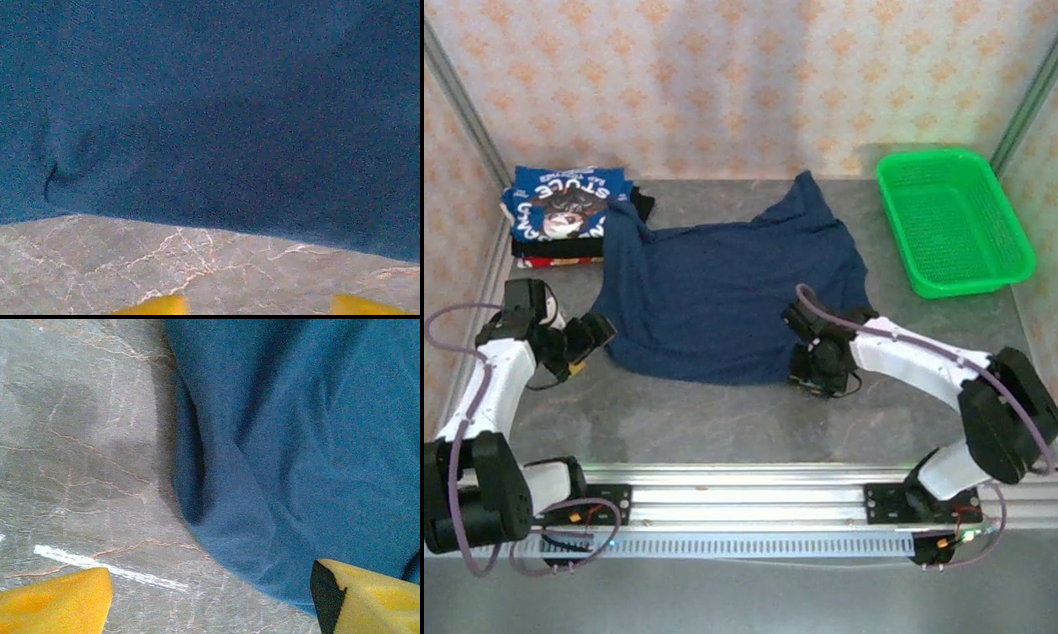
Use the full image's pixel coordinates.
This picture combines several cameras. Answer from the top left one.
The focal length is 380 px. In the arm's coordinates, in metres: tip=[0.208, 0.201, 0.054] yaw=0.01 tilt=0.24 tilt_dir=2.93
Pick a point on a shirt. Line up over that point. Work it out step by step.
Shirt: pixel (235, 66)
Spot straight below the gripper: (286, 228)
Offset right in the image ≈ -0.016 m
Offset up in the image ≈ 0.053 m
Image right, in the arm's axes = (cos(yaw), sin(yaw)) = (cos(0.01), sin(0.01)) = (1.000, 0.010)
Image up, in the arm's axes = (-sin(yaw), cos(yaw)) = (-0.010, 1.000)
Move = offset right · image right + offset up · image up = -0.016 · (1.000, 0.010) + 0.053 · (-0.010, 1.000) = (-0.017, 0.053) m
New position = tip + move = (0.208, 0.201) + (-0.017, 0.053) = (0.191, 0.254) m
Distance to move = √((-0.017)² + 0.053²) = 0.056 m
Lined up before the move (within 0.02 m)? 0.056 ≥ 0.02, so no
